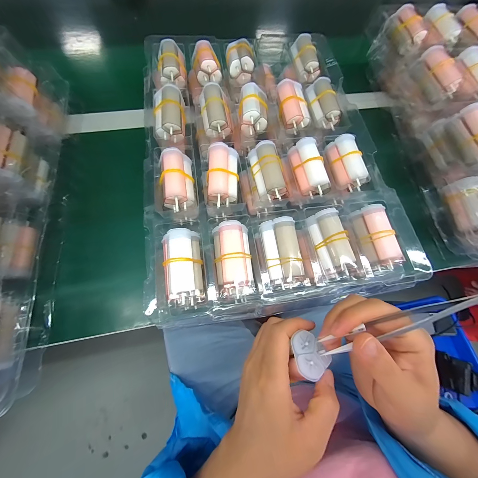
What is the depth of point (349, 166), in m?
0.233
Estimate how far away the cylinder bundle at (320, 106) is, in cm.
27.8
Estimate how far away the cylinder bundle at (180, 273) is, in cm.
19.7
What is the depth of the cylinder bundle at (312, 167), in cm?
24.1
